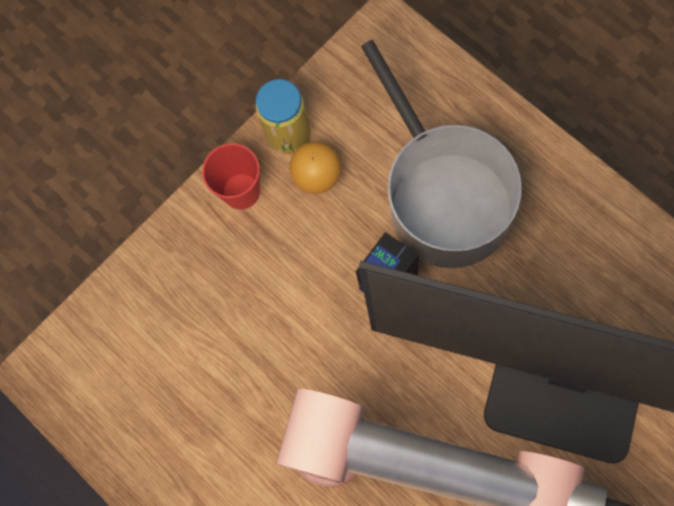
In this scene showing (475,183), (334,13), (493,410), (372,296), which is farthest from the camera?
(334,13)

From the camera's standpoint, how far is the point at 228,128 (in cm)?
241.4

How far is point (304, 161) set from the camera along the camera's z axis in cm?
150.4

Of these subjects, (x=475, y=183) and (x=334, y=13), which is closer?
(x=475, y=183)

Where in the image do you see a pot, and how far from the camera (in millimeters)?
[448,186], 1552 millimeters

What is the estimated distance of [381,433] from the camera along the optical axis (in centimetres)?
113.3

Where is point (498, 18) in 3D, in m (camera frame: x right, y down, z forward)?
(0.414, -0.600, 2.440)

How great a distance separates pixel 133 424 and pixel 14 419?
17.7cm

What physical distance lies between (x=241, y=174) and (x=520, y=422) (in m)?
0.599

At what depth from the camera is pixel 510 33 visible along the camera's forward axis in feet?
7.962

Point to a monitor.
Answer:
[575, 364]

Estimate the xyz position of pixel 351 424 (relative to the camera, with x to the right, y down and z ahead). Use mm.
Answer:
(17, 200, 1117)

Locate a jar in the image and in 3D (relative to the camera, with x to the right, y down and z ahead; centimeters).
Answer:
[282,115], at (-8.3, -21.0, 145.8)

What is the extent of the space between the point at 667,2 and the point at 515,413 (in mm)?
1429

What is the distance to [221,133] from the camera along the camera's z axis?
241.1 centimetres

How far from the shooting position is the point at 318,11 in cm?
248.2

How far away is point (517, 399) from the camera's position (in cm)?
144.9

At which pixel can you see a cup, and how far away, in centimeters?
(233,175), 158.0 centimeters

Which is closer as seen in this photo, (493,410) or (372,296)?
(372,296)

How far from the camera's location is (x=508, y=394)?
1452mm

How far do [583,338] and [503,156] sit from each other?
48.0 centimetres
